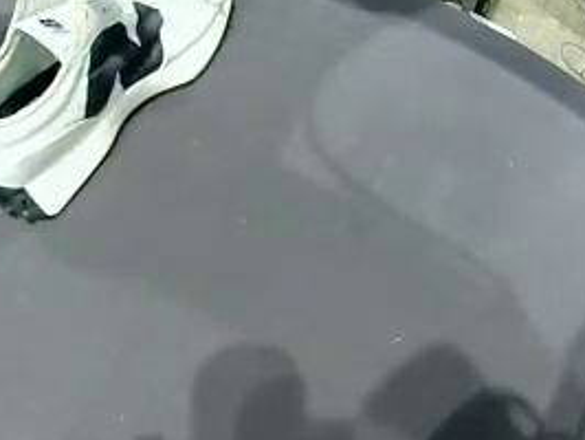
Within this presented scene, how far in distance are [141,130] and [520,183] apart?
299 millimetres

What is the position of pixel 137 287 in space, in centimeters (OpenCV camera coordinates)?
(-10.3, 4.3, 29.5)

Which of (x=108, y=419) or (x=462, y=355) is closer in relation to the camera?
(x=108, y=419)

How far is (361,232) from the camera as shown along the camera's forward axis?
0.318m

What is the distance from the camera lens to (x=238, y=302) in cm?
29.4

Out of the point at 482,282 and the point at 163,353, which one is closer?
the point at 163,353

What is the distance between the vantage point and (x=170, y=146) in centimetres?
34.1

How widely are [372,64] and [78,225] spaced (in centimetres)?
27.1

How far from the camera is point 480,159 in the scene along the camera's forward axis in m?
0.348

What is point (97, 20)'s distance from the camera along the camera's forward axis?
0.269 metres

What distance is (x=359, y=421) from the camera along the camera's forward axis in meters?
0.266

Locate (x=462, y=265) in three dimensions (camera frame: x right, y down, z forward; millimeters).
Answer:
(120, 27, 312)

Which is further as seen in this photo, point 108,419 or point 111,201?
point 111,201

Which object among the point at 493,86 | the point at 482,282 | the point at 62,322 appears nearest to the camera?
the point at 62,322

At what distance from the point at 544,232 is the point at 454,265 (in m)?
0.090

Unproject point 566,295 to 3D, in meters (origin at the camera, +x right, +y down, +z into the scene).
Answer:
(0.211, 0.045, 0.308)

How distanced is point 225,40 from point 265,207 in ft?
0.556

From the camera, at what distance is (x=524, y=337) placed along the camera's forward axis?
0.293 m

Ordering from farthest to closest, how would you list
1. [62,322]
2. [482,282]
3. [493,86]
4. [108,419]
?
[493,86] > [482,282] > [62,322] > [108,419]

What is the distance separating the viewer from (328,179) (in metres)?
0.333

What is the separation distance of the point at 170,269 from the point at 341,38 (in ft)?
0.825

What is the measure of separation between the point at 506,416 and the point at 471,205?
0.151 meters

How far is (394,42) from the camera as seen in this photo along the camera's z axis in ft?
1.296
